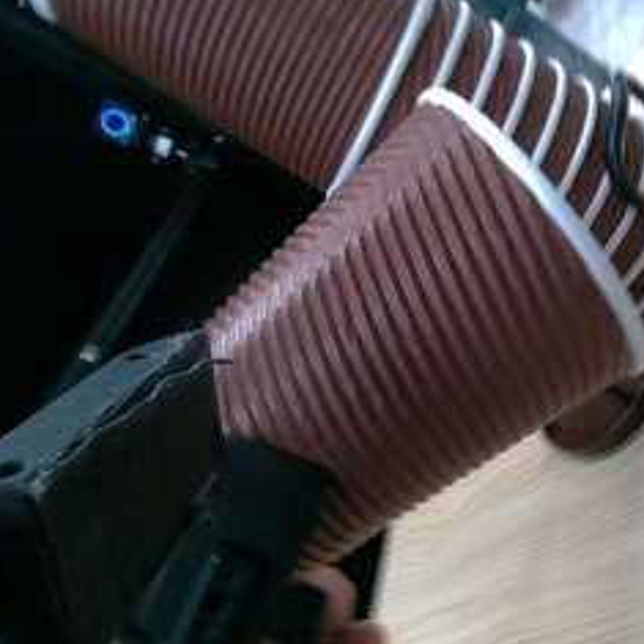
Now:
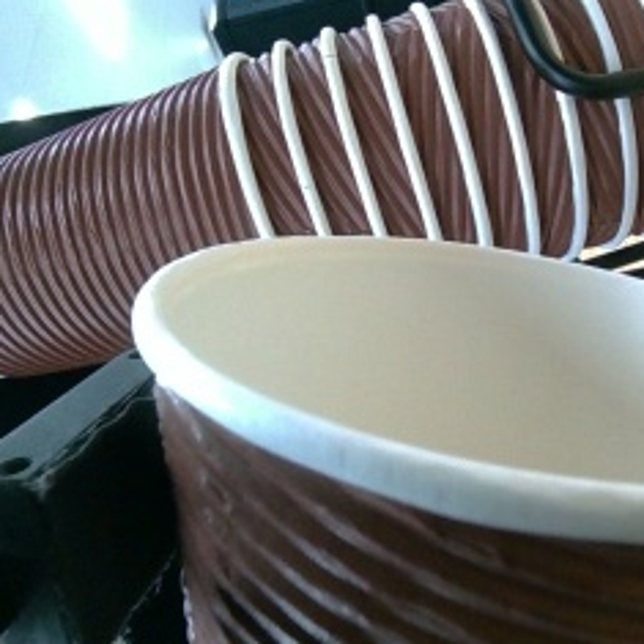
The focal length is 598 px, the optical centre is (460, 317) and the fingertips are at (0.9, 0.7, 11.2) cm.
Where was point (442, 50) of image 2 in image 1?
[562, 101]
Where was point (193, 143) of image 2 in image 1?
[374, 19]
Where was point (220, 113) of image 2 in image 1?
[408, 18]
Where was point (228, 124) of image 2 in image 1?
[410, 29]
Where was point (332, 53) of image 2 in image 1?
[501, 43]
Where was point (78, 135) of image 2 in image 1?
out of view
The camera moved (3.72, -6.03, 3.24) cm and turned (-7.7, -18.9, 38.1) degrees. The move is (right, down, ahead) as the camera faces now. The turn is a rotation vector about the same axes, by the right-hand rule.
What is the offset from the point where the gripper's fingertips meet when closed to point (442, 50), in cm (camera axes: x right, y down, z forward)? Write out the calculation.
In image 1: (562, 101)
Lens distortion: small
Corrected for the turn = (562, 101) rotated by (7.7, 18.9, -38.1) degrees = (567, -99)
Shift in y = -99 - 50 = -149 px
Pixels from centre = -99 - 317 = -416 px
Depth = (focal length * move down - pixels from centre * move ahead) / shift = (598 * (-6.03) - (-416) * 3.24) / (-149) = (-3605.94 - (-1347.84)) / (-149) = -2258.1 / (-149) = 15.2 cm
Right of the camera = (x - centre x) * depth / focal length = (442 - 460) * 15.2 / 598 = -0.5 cm
Down from the camera = (y - centre y) * depth / focal length = (50 - 317) * 15.2 / 598 = -6.8 cm
Offset = (right, down, depth) - fingertips = (-0.5, -6.8, 15.2) - (0.9, 0.7, 11.2) = (-1.4, -7.5, 4.0) cm
Is that point where the fingertips would close? no
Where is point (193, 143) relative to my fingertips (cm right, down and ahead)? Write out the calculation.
In image 1: (374, 19)
Lens distortion: small
Corrected for the turn = (374, 19) rotated by (7.7, 18.9, -38.1) degrees = (362, -7)
Shift in x = 362 - 193 = 169 px
Pixels from centre = 362 - 460 = -98 px
Depth = (focal length * move right - pixels from centre * move ahead) / shift = (598 * 3.72 - (-98) * 3.24) / 169 = (2224.56 - (-317.52)) / 169 = 2542.08 / 169 = 15.0 cm
Right of the camera = (x - centre x) * depth / focal length = (193 - 460) * 15.0 / 598 = -6.7 cm
Down from the camera = (y - centre y) * depth / focal length = (143 - 317) * 15.0 / 598 = -4.4 cm
Offset = (right, down, depth) - fingertips = (-6.7, -4.4, 15.0) - (0.9, 0.7, 11.2) = (-7.6, -5.1, 3.8) cm
Is that point where the fingertips would close? no
